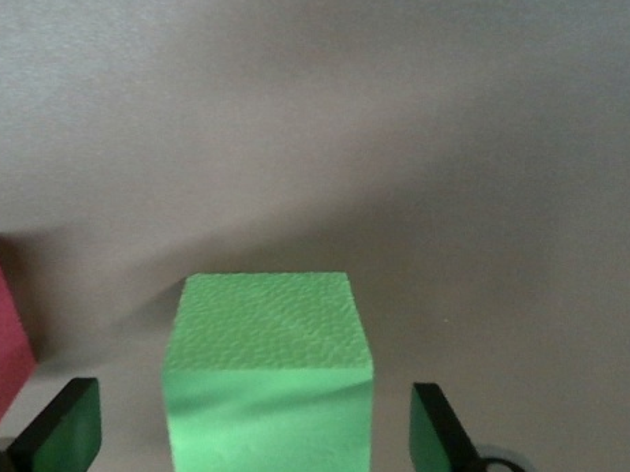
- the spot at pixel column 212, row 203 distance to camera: 191 millimeters
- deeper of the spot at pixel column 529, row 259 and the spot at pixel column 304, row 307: the spot at pixel column 529, row 259
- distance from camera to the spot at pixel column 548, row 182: 201 millimeters
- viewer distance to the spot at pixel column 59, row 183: 182 millimeters
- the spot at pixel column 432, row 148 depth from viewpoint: 192 millimeters
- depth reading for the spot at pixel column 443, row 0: 173 millimeters
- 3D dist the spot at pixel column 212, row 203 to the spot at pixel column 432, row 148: 82 millimeters
